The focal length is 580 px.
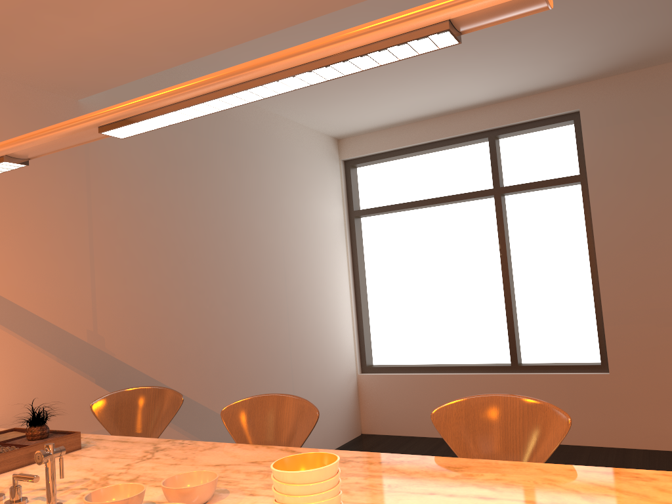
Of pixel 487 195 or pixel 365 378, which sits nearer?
pixel 487 195

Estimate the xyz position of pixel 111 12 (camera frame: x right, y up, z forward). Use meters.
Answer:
(-0.90, 0.96, 2.34)

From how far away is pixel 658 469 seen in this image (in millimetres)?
4082

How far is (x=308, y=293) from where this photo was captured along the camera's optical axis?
17.0ft

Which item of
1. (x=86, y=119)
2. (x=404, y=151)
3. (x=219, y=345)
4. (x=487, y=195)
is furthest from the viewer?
(x=404, y=151)

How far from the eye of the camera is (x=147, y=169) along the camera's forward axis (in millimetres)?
3657

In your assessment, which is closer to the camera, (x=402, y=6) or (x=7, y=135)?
(x=7, y=135)

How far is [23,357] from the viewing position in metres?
2.83

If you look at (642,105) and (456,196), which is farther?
(456,196)

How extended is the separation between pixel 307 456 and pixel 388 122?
4671 mm

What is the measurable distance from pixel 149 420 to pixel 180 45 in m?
1.71

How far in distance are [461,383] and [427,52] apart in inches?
182

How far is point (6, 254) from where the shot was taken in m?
2.81

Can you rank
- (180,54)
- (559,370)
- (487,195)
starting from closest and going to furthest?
(180,54), (559,370), (487,195)

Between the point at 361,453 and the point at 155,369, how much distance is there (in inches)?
85.1

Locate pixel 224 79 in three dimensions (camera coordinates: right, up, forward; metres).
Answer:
(-0.23, 0.36, 1.21)

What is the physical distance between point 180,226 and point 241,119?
1172 mm

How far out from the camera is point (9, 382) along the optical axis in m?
2.75

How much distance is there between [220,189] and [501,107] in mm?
2650

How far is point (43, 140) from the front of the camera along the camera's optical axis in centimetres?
150

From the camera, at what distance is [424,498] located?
52.0 inches

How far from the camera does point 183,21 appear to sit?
2.46 meters

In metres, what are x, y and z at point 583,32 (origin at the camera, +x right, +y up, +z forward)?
(1.64, 1.46, 3.86)
